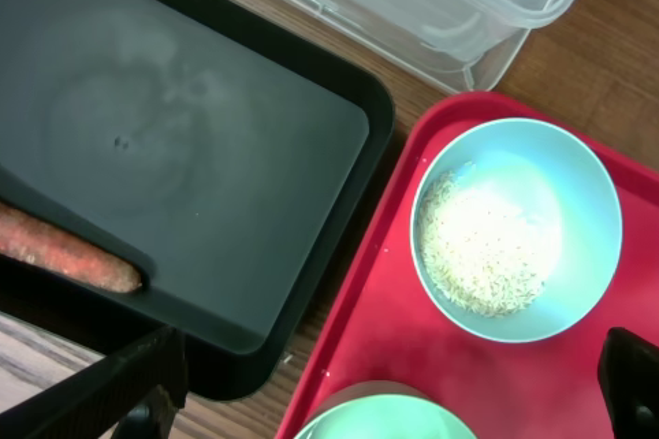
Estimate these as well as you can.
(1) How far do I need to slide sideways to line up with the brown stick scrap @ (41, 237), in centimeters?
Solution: 18.3cm left
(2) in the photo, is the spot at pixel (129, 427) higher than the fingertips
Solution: no
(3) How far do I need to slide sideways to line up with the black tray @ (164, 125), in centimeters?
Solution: 13.2cm left
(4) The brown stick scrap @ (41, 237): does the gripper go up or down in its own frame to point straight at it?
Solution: down
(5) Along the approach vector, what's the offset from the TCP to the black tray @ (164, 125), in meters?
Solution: about 0.174m
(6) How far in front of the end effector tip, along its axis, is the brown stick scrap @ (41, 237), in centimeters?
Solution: about 12.3cm
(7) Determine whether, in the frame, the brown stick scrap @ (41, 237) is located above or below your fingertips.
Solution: above
